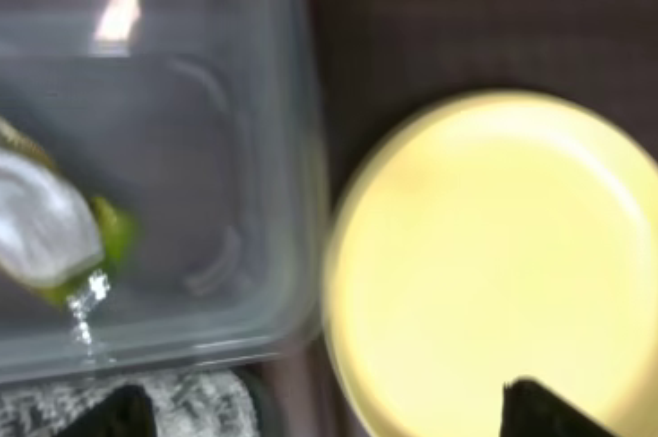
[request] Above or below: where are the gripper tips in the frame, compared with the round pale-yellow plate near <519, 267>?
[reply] The gripper tips appear below the round pale-yellow plate near <519, 267> in the frame.
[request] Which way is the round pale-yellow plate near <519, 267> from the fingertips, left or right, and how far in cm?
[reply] To be in line with the round pale-yellow plate near <519, 267>, the fingertips should slide 9.5 cm to the right.
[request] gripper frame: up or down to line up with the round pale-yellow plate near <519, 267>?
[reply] In the gripper frame, pointing straight at the round pale-yellow plate near <519, 267> requires the gripper to move down.
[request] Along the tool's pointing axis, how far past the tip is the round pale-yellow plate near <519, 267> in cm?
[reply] Moving straight along its axis, the tool tip reaches the level of the round pale-yellow plate near <519, 267> after 16.9 cm.
